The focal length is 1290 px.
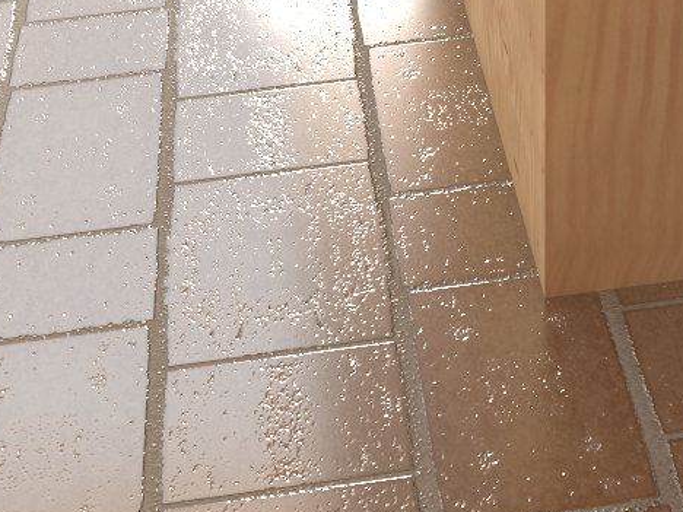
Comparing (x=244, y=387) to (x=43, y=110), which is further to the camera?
(x=43, y=110)

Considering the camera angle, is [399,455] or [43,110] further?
[43,110]

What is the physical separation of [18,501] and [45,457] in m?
0.09

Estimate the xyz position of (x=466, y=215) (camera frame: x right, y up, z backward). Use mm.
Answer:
(247, 81, -2544)

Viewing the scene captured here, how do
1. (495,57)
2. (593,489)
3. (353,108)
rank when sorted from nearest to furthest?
(593,489)
(495,57)
(353,108)

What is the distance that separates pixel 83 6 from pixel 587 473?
6.11 ft

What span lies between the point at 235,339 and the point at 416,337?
0.33m

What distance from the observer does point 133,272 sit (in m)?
2.52

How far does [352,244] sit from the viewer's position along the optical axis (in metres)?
2.52

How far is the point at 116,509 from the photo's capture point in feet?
6.92

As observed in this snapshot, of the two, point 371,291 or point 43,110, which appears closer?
point 371,291

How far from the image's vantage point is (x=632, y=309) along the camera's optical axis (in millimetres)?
2306

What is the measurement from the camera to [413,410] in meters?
2.19

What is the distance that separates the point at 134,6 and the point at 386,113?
31.5 inches

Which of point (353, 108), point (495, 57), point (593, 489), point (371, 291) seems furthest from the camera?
point (353, 108)

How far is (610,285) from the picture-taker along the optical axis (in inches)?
92.2

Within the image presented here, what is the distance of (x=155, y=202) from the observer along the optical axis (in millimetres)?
2672

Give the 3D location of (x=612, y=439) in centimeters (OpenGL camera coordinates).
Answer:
(44, -30, -210)

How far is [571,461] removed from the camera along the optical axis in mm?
2074

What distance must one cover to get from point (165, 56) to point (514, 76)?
1010mm

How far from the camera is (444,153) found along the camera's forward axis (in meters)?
2.69

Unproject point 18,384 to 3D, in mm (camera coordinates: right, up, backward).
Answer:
(-566, -226, -2336)

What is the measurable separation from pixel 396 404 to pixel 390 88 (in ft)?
3.03
